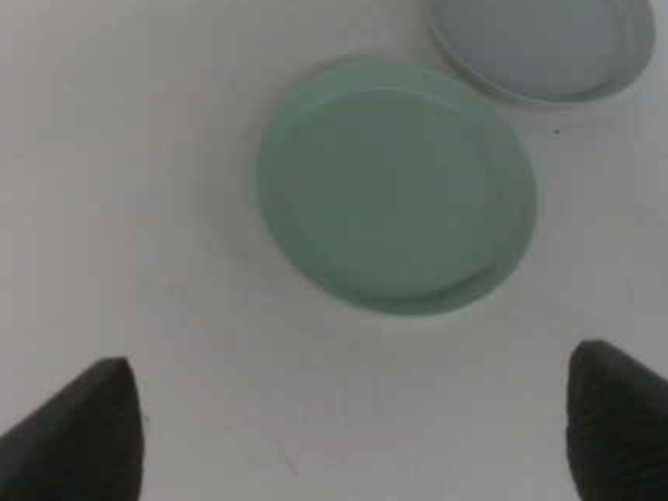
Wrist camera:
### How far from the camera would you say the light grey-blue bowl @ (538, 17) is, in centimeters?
58 centimeters.

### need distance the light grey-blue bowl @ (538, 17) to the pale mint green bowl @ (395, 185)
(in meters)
0.23 meters.

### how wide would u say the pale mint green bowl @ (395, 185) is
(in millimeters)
182 millimeters.

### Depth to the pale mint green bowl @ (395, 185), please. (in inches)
18 inches.

